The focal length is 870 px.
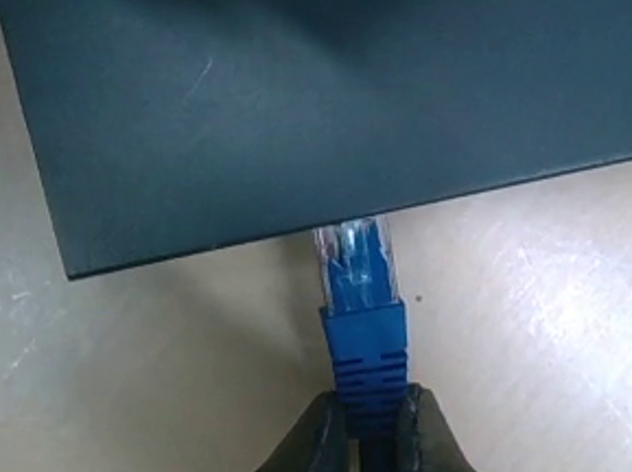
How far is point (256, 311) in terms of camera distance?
15.0 cm

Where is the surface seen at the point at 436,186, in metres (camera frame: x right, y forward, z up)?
(0.018, 0.129, 0.007)

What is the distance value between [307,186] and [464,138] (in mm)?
25

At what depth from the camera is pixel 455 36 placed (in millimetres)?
128

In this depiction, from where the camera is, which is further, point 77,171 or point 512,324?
point 512,324

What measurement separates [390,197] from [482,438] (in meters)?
0.054

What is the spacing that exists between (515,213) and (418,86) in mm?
37

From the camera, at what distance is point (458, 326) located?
15.3cm

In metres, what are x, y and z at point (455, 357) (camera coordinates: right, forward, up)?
(0.025, 0.153, -0.022)

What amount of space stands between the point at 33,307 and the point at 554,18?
0.310 ft

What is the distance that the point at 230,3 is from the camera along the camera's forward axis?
0.125 m

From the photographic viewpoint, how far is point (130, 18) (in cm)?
12.4

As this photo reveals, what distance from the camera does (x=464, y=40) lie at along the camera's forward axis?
128 millimetres

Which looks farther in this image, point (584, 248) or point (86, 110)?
point (584, 248)

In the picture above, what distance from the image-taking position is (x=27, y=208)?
146 mm

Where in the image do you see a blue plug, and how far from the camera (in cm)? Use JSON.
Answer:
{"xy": [361, 315], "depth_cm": 13.8}

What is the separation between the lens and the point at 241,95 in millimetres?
126

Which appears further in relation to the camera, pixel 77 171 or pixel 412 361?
pixel 412 361
